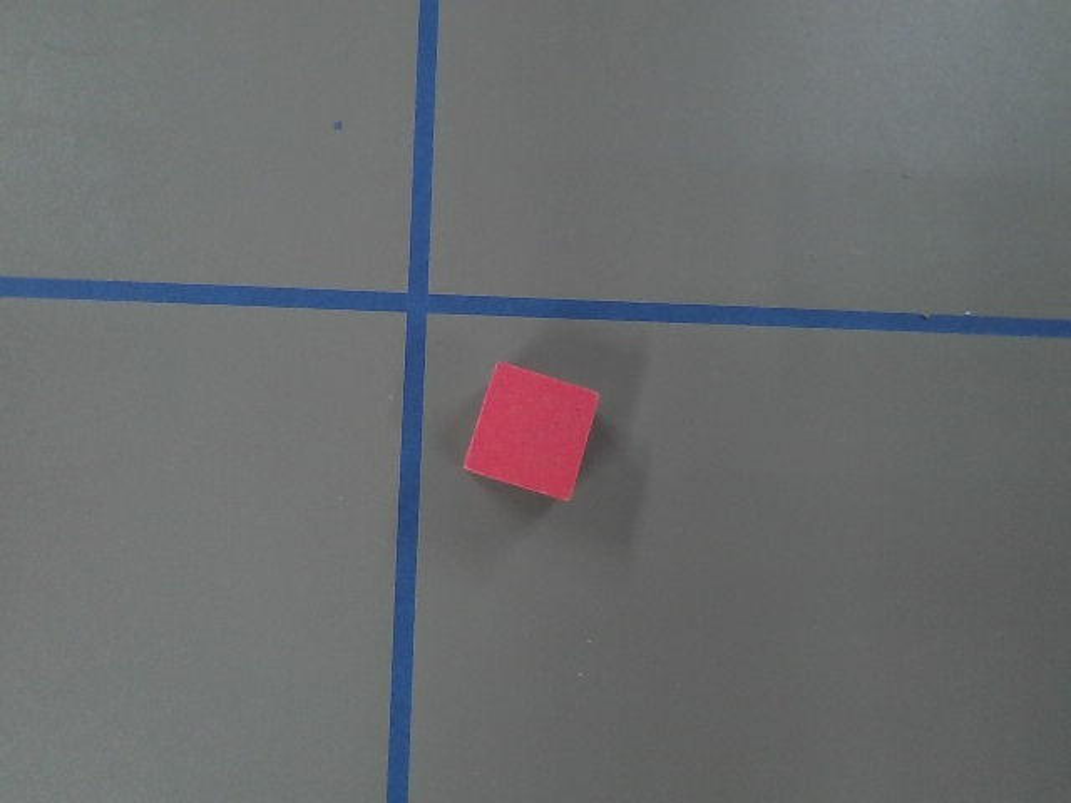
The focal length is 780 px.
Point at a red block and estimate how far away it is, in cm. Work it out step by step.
Pixel: (538, 417)
Edge pixels: (516, 484), (549, 377)
Apparent size = √((549 − 516)² + (484 − 377)²) = 112 px
Physical size ≈ 5.0 cm
Depth = focal length × physical size ÷ apparent size = 780 × 5.0 ÷ 112 = 34.8 cm
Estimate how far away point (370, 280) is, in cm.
39.7
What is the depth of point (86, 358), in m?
0.383
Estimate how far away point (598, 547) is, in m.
0.393
